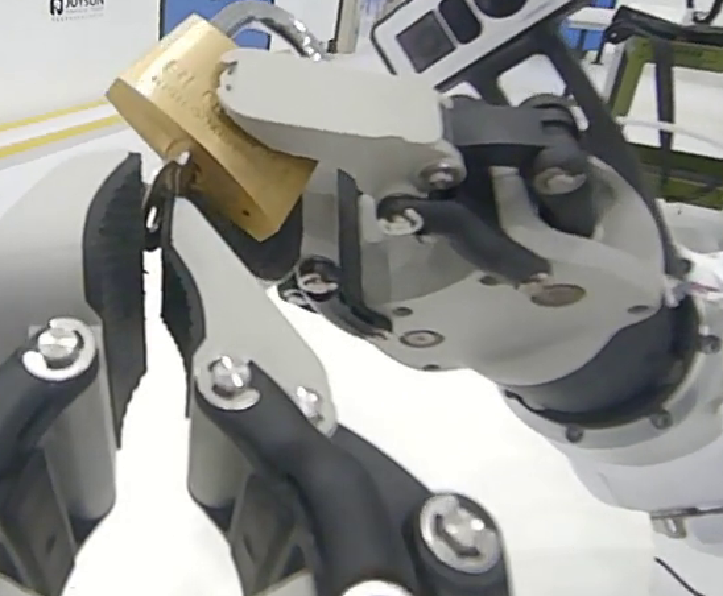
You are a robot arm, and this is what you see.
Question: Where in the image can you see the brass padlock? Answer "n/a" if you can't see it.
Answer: <197, 112>

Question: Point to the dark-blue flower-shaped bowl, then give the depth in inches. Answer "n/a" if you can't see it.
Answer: n/a

